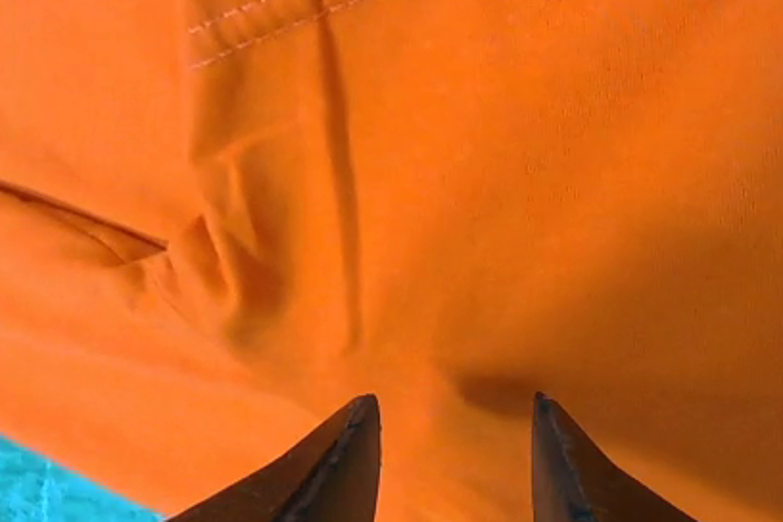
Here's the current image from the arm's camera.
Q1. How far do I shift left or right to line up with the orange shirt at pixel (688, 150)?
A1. 1.6in right

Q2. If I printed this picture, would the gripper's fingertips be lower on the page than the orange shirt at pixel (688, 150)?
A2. yes

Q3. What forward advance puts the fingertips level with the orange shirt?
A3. 1.0in

